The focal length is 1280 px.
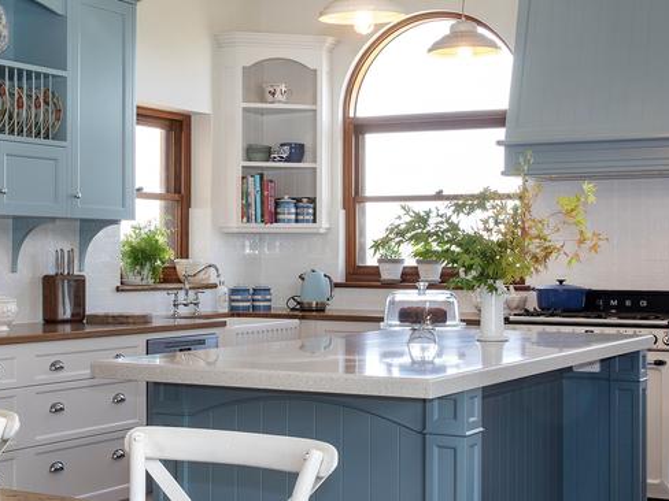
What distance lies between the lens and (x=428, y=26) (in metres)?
8.18

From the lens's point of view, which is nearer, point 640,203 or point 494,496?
point 494,496

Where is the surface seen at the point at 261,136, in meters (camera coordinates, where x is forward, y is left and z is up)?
(8.46, 0.48, 0.76)

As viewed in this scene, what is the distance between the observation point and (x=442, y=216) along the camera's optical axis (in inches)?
190

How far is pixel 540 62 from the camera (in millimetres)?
7318

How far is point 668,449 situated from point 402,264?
7.11 ft

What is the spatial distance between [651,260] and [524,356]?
341 centimetres

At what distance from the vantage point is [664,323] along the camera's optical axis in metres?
6.62

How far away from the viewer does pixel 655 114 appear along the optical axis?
6884 mm

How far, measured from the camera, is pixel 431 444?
11.8 feet

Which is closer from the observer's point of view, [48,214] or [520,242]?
[520,242]

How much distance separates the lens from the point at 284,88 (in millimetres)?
8213

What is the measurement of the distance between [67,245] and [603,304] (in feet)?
9.96

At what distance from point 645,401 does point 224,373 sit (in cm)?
257

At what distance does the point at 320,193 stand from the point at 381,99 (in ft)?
2.49

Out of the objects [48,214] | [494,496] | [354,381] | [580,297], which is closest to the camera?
[354,381]

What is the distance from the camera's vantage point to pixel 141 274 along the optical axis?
7447mm

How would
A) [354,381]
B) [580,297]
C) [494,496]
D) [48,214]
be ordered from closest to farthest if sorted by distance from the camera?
[354,381] < [494,496] < [48,214] < [580,297]

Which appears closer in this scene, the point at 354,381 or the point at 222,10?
the point at 354,381

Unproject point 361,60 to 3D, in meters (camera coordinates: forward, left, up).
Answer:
(8.34, -0.17, 1.23)

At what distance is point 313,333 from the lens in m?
7.77

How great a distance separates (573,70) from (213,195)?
2387mm

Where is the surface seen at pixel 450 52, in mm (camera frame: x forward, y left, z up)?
(6590, -594, 1016)
